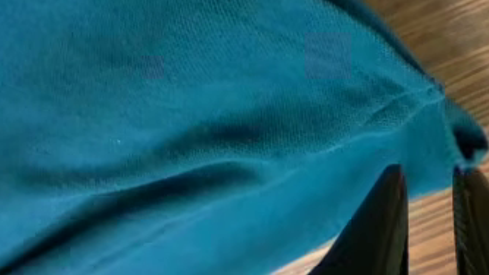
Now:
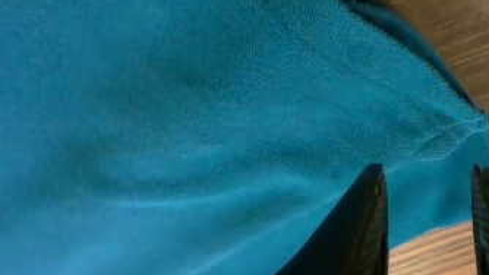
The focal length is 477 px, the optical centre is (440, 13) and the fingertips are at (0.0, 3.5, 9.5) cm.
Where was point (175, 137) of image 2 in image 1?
[105, 122]
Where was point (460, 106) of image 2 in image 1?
[409, 73]
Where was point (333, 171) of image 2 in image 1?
[279, 150]
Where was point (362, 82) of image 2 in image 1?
[302, 52]
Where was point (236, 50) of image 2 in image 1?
[161, 25]
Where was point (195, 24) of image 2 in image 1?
out of view
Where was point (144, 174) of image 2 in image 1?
[75, 164]
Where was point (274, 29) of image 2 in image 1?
[200, 0]
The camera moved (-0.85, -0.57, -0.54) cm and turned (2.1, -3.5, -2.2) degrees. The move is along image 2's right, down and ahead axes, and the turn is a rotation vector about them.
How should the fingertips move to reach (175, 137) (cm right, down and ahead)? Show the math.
In image 1: (105, 122)
Lens distortion: small, but the parallax is too slight for a reliable depth
Estimated depth ≈ 17.3 cm
Right of the camera = (x - centre x) × depth / focal length = (175 - 440) × 17.3 / 477 = -9.6 cm
Down from the camera = (y - centre y) × depth / focal length = (137 - 13) × 17.3 / 477 = 4.5 cm
Offset = (right, down, depth) - fingertips = (-9.6, 4.5, 17.3) - (0.0, 3.5, 9.5) = (-9.6, 1.0, 7.8) cm
Would the fingertips close on that exact spot? no
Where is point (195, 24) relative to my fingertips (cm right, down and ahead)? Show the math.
In image 1: out of view, so can't triangulate
Estimated depth ≈ 14.8 cm
Right of the camera = (x - centre x) × depth / focal length = (195 - 440) × 14.8 / 477 = -7.6 cm
Down from the camera = (y - centre y) × depth / focal length = (24 - 13) × 14.8 / 477 = 0.3 cm
Offset = (right, down, depth) - fingertips = (-7.6, 0.3, 14.8) - (0.0, 3.5, 9.5) = (-7.6, -3.2, 5.3) cm
Would the fingertips close on that exact spot? no
